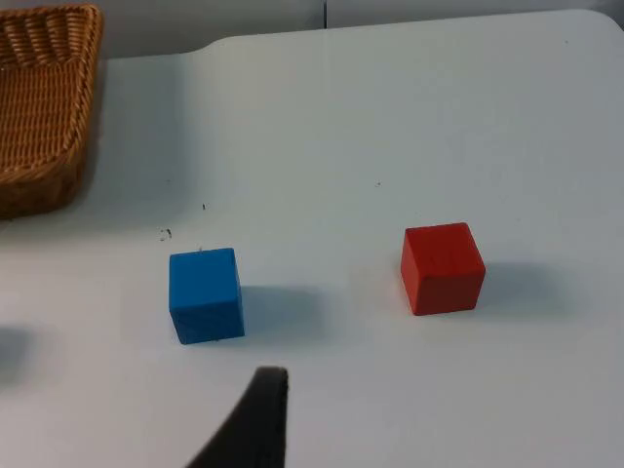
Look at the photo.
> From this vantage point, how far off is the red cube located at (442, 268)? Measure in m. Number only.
0.429
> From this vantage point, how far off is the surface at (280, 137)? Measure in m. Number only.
0.614
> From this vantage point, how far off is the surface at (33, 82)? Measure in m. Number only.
0.682
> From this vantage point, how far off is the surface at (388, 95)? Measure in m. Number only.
0.655
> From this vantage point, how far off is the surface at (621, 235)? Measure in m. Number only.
0.510
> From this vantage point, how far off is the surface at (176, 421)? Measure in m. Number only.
0.414
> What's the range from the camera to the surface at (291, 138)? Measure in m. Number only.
0.613
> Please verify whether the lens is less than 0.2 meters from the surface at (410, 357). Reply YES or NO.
NO
